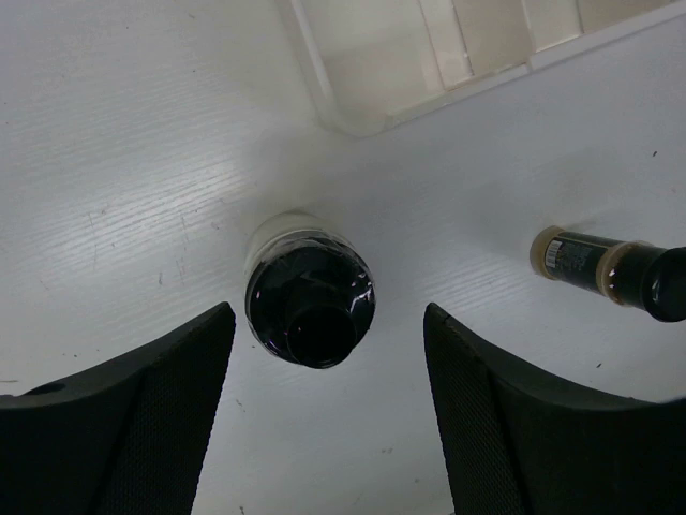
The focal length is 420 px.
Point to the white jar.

(312, 304)

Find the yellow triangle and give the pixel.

I can't find the yellow triangle in this picture.

